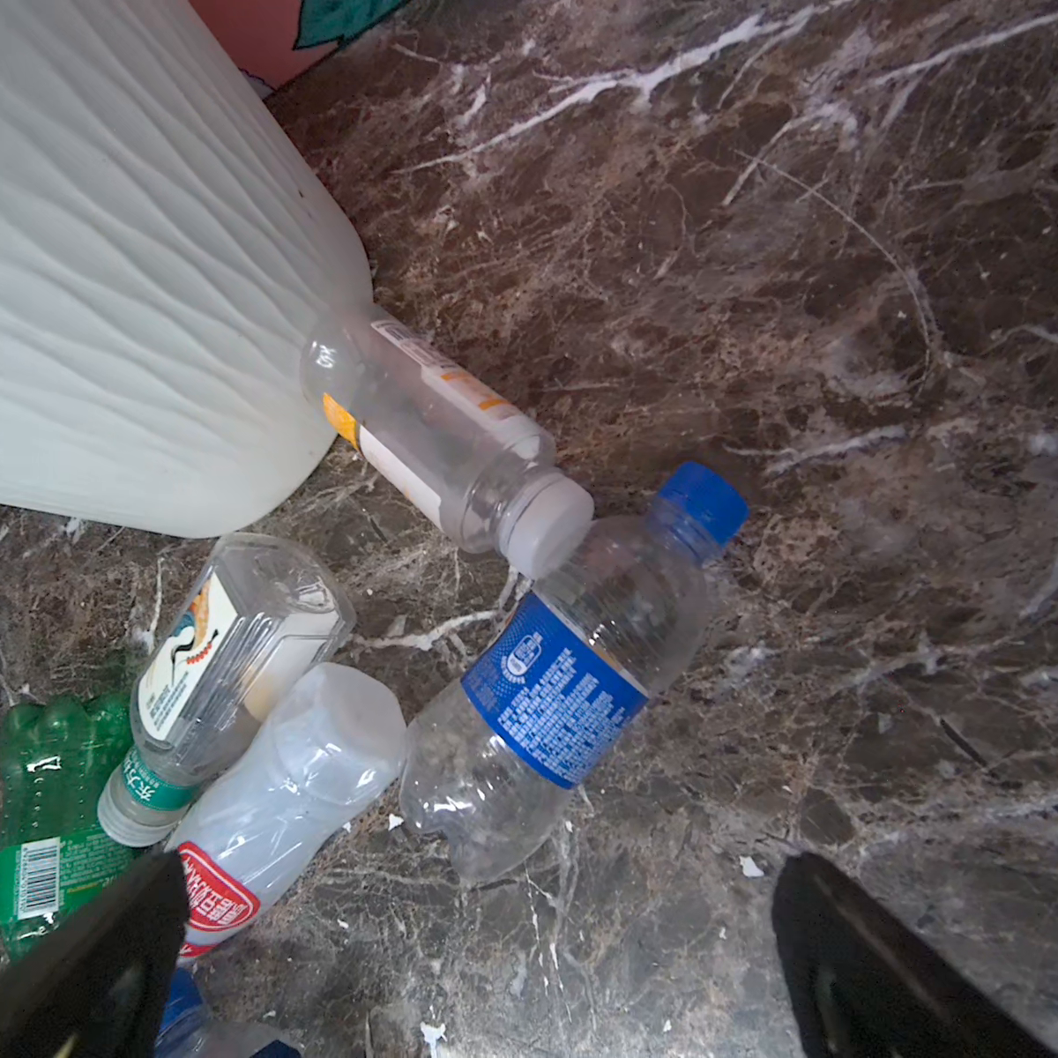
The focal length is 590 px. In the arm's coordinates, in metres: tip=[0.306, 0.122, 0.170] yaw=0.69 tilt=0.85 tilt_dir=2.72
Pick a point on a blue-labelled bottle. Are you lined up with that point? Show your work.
Blue-labelled bottle: pixel (561, 697)
Going straight down, the gripper lands at: (650, 791)
Gap right in the picture ≈ -0.017 m
Gap up in the picture ≈ 0.032 m
Picture right, in the arm's axes = (cos(yaw), sin(yaw)) = (cos(0.69), sin(0.69)) = (0.771, 0.637)
Picture up, in the arm's axes = (-sin(yaw), cos(yaw)) = (-0.637, 0.771)
Move = gap right × picture right + gap up × picture up = -0.017 × (0.771, 0.637) + 0.032 × (-0.637, 0.771) = (-0.033, 0.014) m
Goal = tip + move = (0.306, 0.122) + (-0.033, 0.014) = (0.273, 0.136) m
Distance to move = √((-0.033)² + 0.014²) = 0.036 m
Lined up (within 0.02 m)? 0.036 ≥ 0.02, so no
